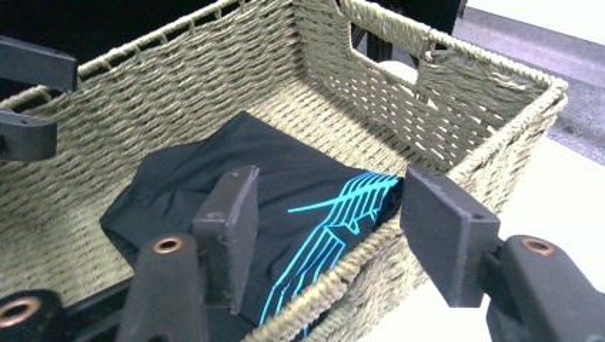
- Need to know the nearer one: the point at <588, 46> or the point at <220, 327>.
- Between the point at <588, 46> and the point at <220, 327>, the one closer to the camera is the point at <220, 327>.
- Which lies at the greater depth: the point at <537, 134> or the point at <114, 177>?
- Of the point at <537, 134> and the point at <114, 177>, the more remote from the camera is the point at <114, 177>.
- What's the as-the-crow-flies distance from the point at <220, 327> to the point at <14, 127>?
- Straight-line distance, the point at <220, 327> to the point at <14, 127>: 156 millimeters.
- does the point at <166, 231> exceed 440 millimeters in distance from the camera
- Nope.
